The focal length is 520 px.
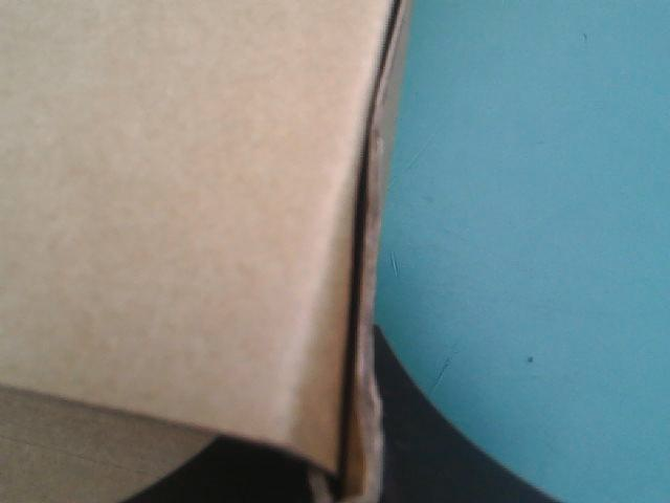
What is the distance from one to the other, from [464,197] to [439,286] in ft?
0.154

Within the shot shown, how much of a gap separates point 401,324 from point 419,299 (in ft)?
0.049

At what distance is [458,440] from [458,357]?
173 mm

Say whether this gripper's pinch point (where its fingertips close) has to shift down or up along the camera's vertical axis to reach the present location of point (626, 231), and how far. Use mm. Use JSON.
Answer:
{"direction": "up", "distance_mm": 30}

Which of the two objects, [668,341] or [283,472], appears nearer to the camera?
[283,472]

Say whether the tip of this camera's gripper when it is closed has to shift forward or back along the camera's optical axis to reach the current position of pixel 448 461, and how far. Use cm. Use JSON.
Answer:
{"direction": "back", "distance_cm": 5.3}

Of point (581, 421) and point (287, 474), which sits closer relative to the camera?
point (287, 474)

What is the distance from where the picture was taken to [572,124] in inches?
10.25

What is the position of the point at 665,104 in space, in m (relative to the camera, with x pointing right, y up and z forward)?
(0.162, 0.060, 0.256)

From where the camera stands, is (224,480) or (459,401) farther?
(459,401)

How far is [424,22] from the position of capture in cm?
28.8

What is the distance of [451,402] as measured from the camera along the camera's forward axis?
0.235 metres

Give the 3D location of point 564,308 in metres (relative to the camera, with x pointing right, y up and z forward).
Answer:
(0.106, -0.037, 0.238)

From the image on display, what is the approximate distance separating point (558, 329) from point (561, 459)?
5.5 cm

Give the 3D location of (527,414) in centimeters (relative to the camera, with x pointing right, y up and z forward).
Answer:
(8.5, -8.3, 23.0)

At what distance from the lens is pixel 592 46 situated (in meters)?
0.269

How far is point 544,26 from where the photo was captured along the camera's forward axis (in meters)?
0.276

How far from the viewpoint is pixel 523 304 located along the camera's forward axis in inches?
9.52

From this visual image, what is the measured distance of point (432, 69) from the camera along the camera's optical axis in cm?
28.0

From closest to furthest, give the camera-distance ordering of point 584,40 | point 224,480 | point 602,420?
point 224,480, point 602,420, point 584,40

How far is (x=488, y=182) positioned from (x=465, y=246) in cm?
3.5

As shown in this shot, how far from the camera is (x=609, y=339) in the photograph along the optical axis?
232 millimetres

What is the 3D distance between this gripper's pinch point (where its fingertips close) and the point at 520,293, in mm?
148

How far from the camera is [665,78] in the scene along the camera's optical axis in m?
0.259

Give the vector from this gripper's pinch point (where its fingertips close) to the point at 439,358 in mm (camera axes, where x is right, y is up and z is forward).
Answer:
(48, -29, 119)

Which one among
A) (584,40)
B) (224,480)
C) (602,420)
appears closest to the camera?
(224,480)

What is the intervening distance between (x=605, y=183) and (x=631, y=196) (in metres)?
0.013
